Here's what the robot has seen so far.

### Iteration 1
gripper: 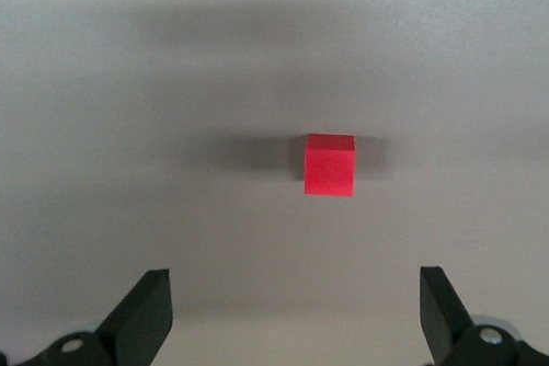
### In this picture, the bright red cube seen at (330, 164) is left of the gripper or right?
right


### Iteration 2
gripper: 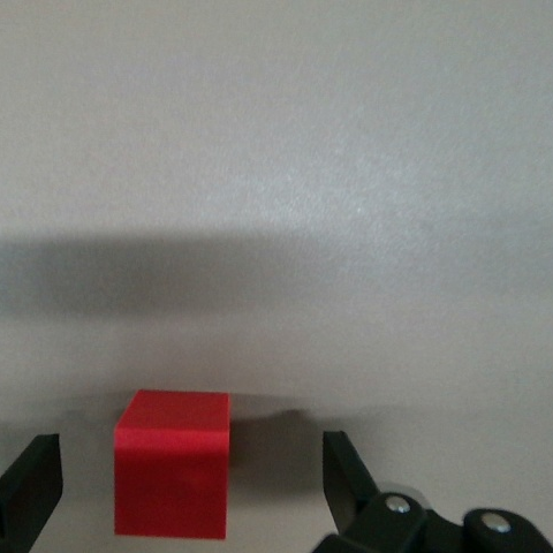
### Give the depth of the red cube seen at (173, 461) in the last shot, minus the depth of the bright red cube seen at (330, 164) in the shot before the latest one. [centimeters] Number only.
-16.6

